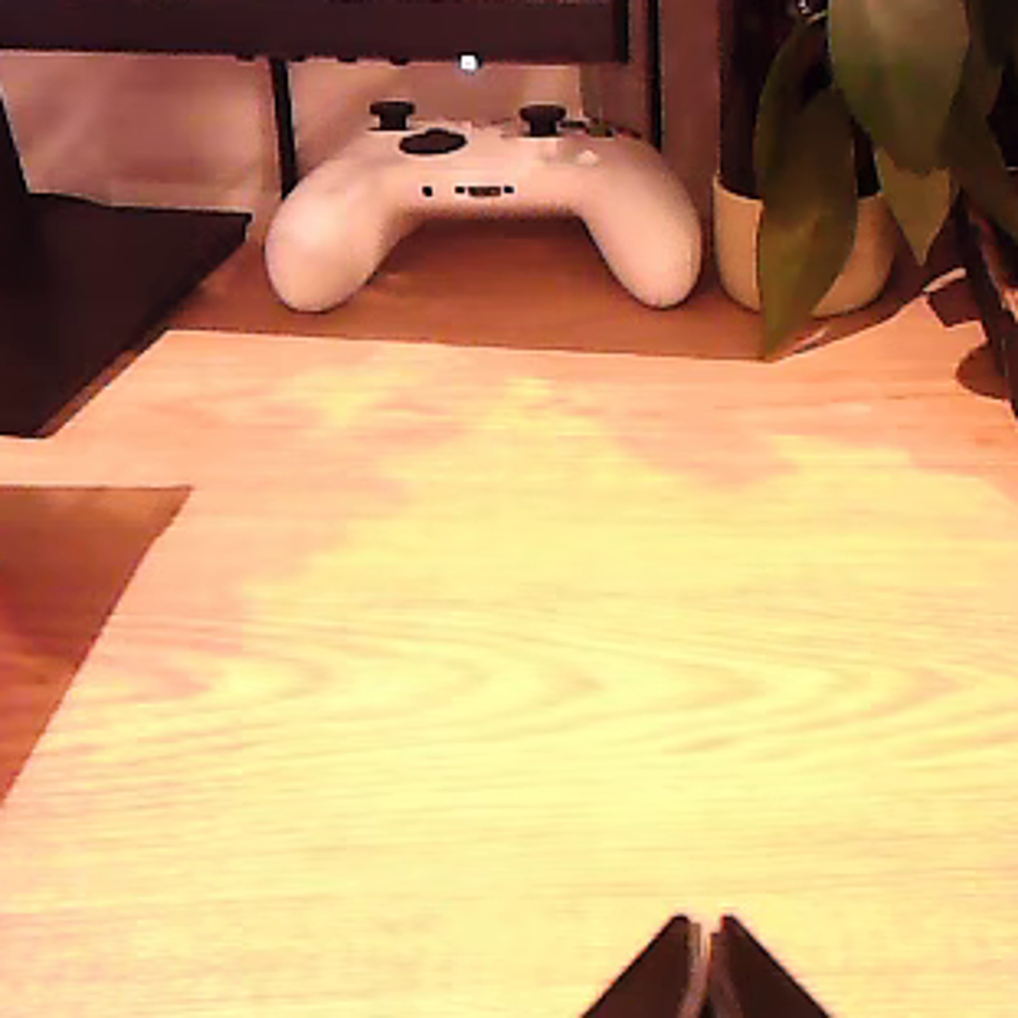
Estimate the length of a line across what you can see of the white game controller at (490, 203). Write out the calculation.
Physical size ≈ 15.2 cm
Edge pixels: (279, 206), (691, 202)
Apparent size = sqrt((691 - 279)^2 + (206 - 202)^2) = 412 px
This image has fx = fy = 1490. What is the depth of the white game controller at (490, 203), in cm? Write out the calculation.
Distance = focal length * physical size / apparent size = 1490 * 15.2 / 412 = 55.0 cm
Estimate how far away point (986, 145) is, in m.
0.434
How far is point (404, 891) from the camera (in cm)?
31.3
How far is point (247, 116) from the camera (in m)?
0.618
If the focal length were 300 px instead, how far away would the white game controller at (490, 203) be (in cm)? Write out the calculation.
Distance = focal length * physical size / apparent size = 300 * 15.2 / 412 = 11.1 cm
